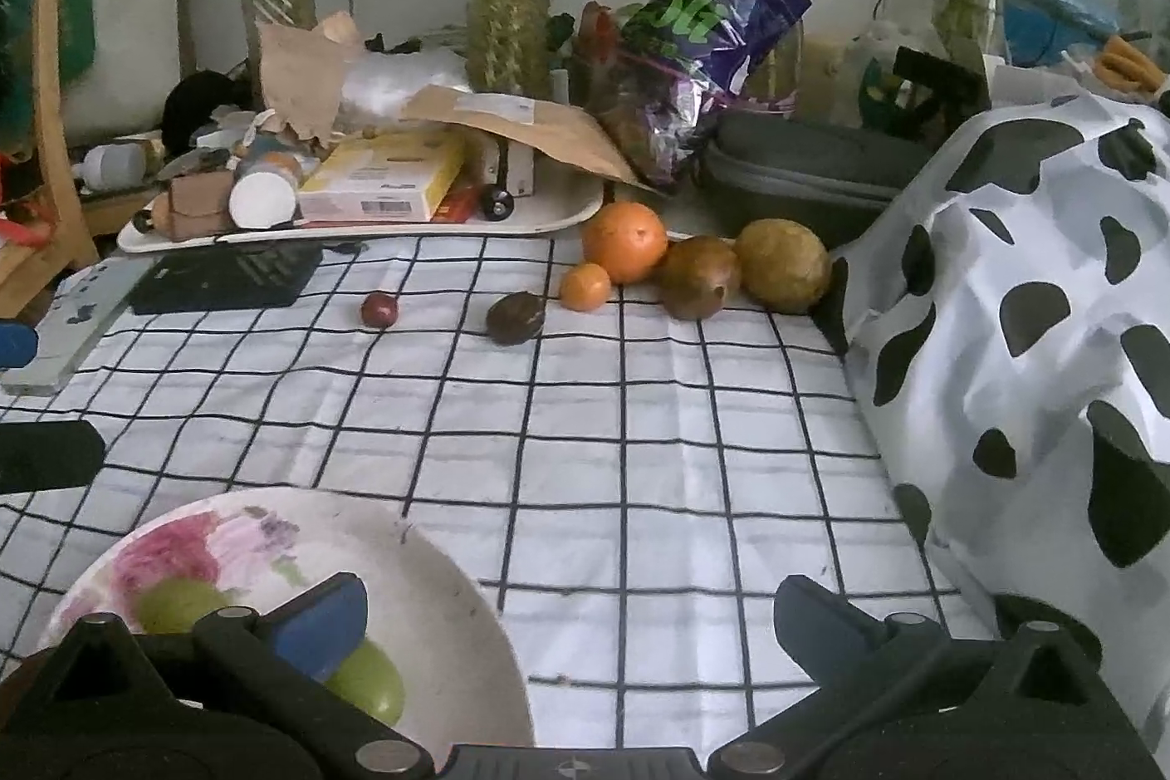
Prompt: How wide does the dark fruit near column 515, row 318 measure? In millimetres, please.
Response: 33 millimetres

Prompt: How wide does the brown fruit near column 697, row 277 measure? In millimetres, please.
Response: 50 millimetres

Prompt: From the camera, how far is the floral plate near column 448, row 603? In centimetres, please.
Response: 20.5 centimetres

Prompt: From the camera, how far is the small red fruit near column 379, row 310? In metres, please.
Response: 0.344 metres

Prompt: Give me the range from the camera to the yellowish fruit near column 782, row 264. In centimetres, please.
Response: 34.4 centimetres

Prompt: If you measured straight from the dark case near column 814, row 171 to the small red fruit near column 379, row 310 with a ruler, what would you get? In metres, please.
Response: 0.284 metres

